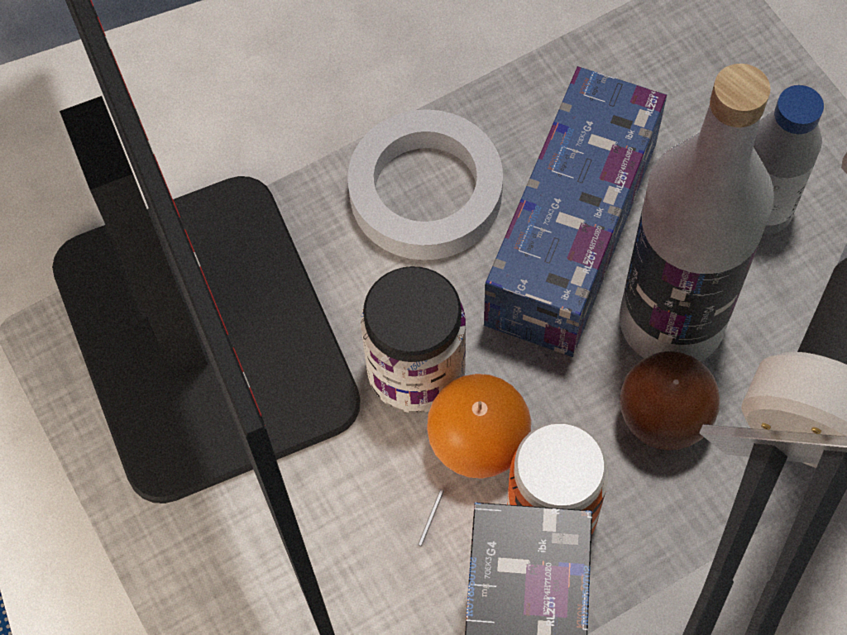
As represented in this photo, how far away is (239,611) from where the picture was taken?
101.7cm

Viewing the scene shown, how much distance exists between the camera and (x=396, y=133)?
1139mm

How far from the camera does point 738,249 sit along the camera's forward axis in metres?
0.922

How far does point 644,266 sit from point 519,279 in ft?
0.306

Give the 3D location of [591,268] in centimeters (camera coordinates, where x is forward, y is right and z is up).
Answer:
(103.6, 11.4, 3.3)

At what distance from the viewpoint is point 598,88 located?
1.095 meters

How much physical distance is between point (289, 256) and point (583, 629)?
1.298 ft

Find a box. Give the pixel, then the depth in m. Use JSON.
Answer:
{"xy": [573, 211], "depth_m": 1.055}

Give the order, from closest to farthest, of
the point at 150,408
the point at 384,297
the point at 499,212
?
the point at 384,297
the point at 150,408
the point at 499,212

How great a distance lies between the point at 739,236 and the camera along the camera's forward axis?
910mm

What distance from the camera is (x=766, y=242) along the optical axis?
112.1 cm

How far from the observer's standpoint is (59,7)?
135.2 cm

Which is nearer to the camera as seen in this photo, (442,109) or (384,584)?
(384,584)

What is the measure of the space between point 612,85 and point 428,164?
15.3cm

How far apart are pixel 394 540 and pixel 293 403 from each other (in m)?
0.119

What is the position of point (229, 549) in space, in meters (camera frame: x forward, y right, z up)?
(1.035, -0.131, -0.157)

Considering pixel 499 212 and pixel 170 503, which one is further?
pixel 499 212

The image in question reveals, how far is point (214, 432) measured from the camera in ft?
3.475
